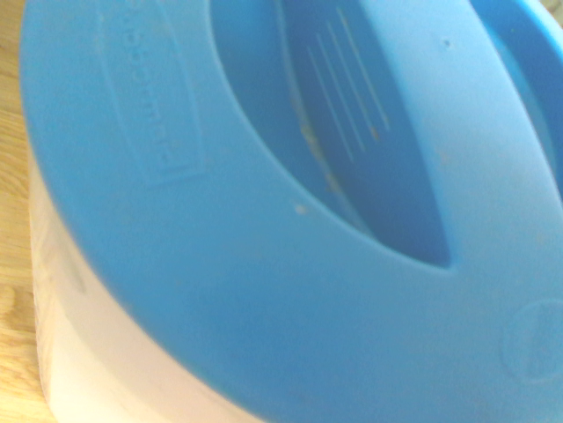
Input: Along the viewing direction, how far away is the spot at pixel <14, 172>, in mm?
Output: 303 mm.
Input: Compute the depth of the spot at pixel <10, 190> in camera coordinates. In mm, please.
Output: 298 mm.
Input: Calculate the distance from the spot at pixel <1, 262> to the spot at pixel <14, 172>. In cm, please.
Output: 5.3 cm.
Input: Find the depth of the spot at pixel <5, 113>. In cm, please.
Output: 31.3 cm.
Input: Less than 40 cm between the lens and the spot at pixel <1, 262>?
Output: Yes.
